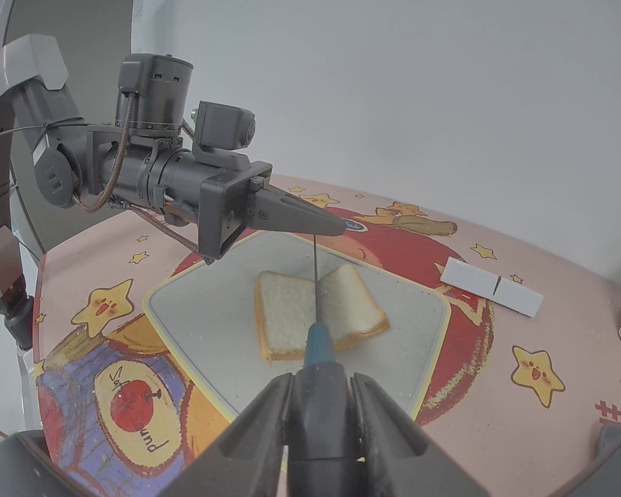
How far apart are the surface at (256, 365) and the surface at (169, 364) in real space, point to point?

2.7 in

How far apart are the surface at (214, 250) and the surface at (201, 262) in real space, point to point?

5.0 in

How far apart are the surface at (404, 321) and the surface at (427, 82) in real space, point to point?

14.9 in

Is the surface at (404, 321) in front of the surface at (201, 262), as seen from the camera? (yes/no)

Yes

